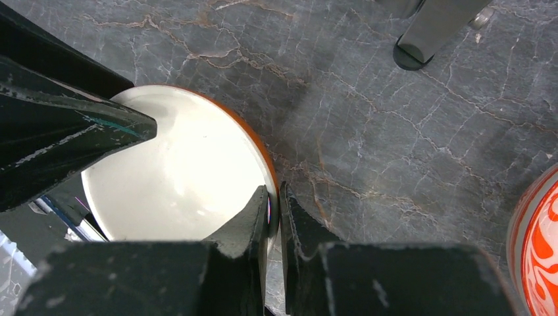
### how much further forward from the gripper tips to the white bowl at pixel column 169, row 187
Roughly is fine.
2 cm

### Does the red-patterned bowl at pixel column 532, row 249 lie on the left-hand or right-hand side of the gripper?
right

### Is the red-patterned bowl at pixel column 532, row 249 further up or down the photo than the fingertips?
down

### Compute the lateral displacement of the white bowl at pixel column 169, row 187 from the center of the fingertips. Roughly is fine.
left by 7 cm

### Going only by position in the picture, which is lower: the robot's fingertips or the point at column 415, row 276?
the point at column 415, row 276

